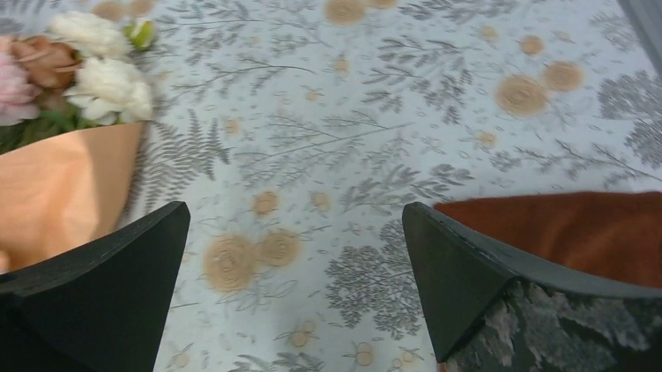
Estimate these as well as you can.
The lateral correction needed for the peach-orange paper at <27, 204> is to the left.
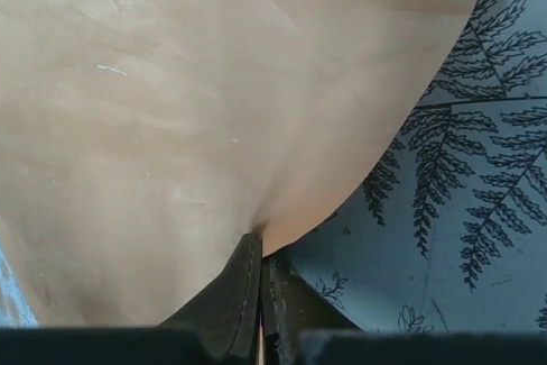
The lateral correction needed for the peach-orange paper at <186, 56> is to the left.
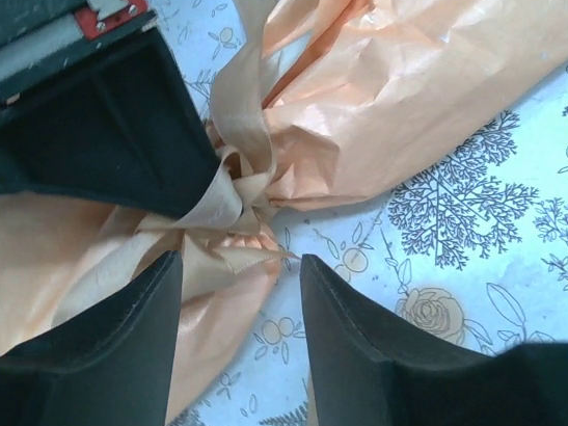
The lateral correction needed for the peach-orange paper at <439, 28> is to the right.
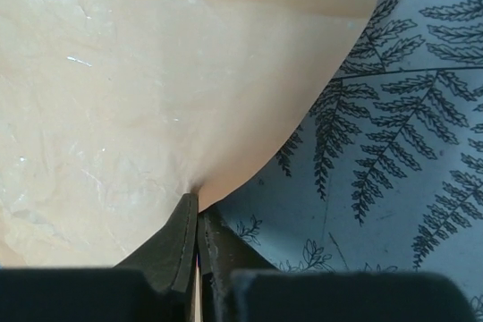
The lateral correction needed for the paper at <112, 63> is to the left.
